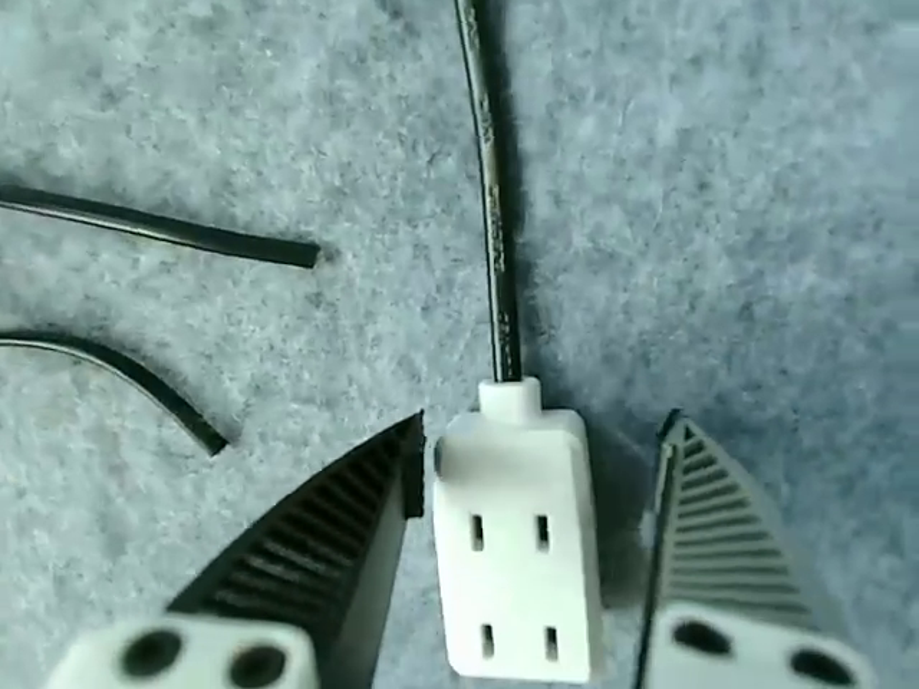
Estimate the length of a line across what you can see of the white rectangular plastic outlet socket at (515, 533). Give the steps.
Actual size ≈ 3.0 cm
Edge pixels: (436, 540), (595, 527)
Size in pixels = sqrt((595 - 436)^2 + (540 - 527)^2) = 160 px
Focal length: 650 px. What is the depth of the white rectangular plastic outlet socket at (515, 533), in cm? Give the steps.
Depth = focal length * actual size / size in pixels = 650 * 3.0 / 160 = 12.2 cm
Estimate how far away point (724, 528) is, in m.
0.093
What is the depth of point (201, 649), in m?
0.072
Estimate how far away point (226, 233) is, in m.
0.134
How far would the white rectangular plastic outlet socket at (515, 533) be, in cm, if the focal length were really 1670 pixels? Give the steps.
Depth = focal length * actual size / size in pixels = 1670 * 3.0 / 160 = 31.3 cm
